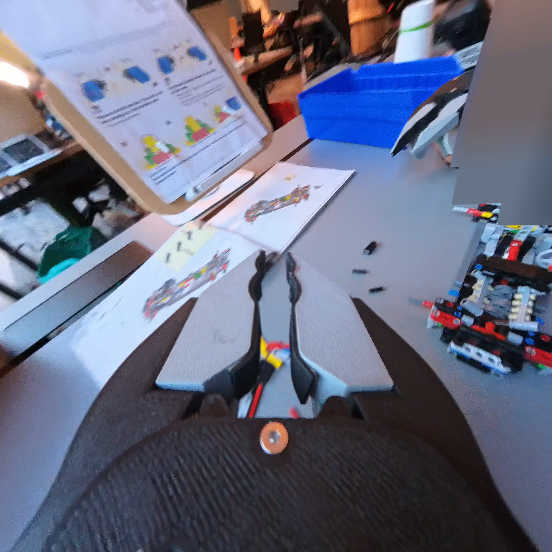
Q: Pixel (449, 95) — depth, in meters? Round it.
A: 0.33 m.
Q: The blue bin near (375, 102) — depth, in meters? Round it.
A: 0.45 m.
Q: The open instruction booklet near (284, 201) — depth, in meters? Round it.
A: 0.45 m.
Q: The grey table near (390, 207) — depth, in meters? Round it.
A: 0.37 m.
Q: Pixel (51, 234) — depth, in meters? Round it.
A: 2.25 m.
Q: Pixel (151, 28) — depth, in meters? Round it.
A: 0.39 m.
